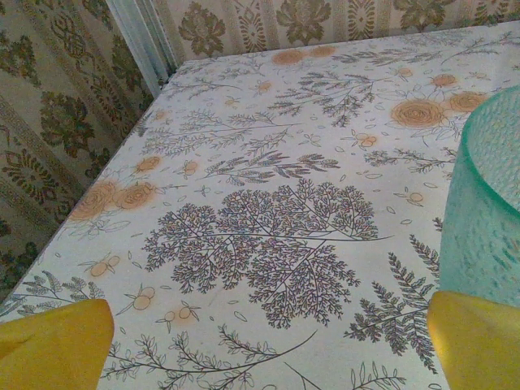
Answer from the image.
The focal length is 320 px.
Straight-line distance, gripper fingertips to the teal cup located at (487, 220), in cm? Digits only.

6.5

